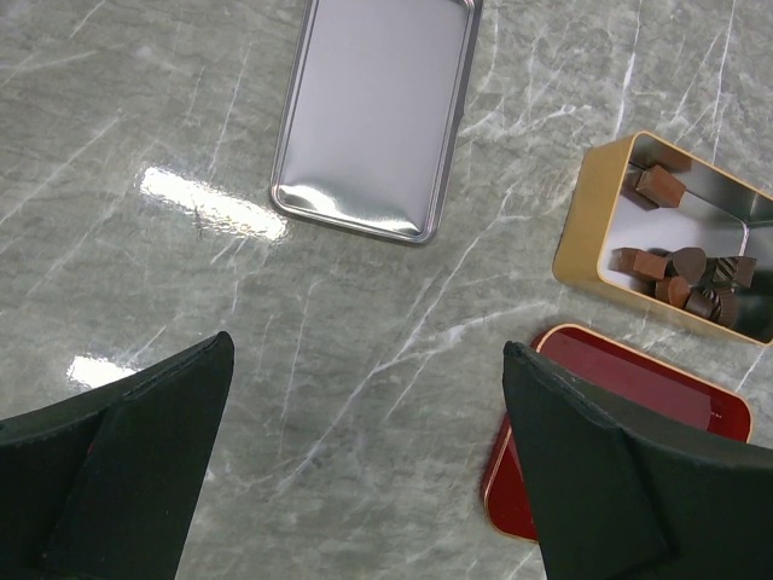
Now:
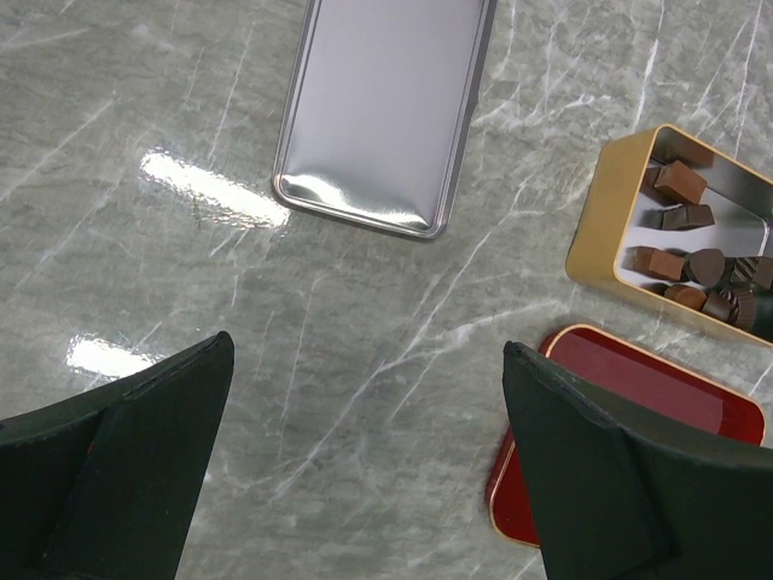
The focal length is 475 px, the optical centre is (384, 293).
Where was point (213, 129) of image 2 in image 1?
[213, 143]
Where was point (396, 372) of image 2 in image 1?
[391, 372]
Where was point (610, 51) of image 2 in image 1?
[589, 63]
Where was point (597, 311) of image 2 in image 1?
[584, 311]
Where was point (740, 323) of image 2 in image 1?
[723, 320]
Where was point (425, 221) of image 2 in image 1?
[416, 227]
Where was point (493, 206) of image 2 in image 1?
[481, 211]
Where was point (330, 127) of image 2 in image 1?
[324, 139]
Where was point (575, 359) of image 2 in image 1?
[564, 357]
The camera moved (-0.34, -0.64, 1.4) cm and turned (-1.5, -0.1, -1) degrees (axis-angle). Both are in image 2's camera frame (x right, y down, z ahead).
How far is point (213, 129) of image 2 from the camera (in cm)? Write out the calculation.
Same point in image 1: (213, 143)
Lens distortion: small
Corrected for the turn = (213, 143) rotated by (1.5, 0.1, 1) degrees = (215, 126)
Shift in y = 126 - 129 = -3 px, too small to triangulate
Estimated depth: about 28.5 cm
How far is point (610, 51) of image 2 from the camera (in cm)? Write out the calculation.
Same point in image 1: (589, 63)
Lens distortion: small
Corrected for the turn = (589, 63) rotated by (1.5, 0.1, 1) degrees = (597, 51)
Shift in x = 597 - 610 = -13 px
Pixels from centre = 597 - 384 = 213 px
Depth = (focal length * move right - pixels from centre * move ahead) / shift = (475 * (-0.34) - 213 * 1.4) / (-13) = (-161.5 - 298.2) / (-13) = -459.7 / (-13) = 35.4 cm
